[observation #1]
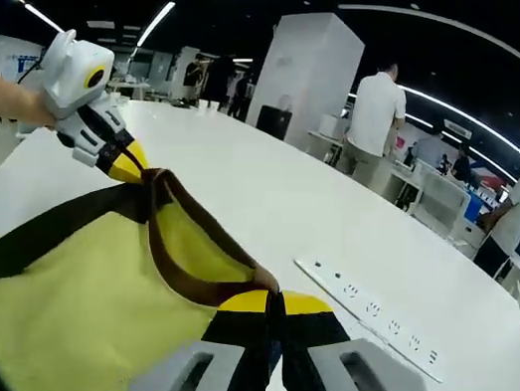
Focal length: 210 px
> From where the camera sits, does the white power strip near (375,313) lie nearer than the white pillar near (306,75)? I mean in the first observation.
Yes
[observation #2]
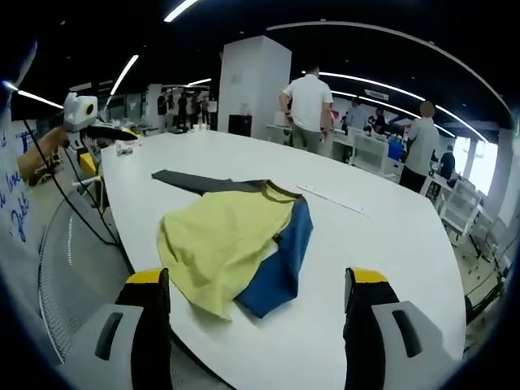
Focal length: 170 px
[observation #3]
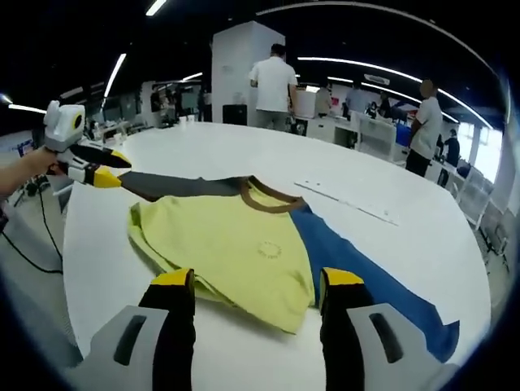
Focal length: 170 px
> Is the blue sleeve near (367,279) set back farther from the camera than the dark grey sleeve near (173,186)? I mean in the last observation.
No
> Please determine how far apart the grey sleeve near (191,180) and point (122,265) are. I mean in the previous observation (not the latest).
About 15.4 in
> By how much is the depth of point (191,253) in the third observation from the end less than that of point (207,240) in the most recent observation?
3.1 in
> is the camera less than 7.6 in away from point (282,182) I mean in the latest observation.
No
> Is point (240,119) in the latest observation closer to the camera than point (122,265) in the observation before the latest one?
No
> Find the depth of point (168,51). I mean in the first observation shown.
About 171.9 in
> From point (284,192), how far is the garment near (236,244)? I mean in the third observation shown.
About 7.9 in
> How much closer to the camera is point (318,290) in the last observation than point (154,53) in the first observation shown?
161.8 in
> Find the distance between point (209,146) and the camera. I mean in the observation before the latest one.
About 41.9 in
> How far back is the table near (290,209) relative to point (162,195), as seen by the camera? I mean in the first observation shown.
About 9.0 in
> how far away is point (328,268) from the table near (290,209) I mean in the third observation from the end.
About 6.3 in
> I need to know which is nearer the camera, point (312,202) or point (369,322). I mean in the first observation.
Point (369,322)
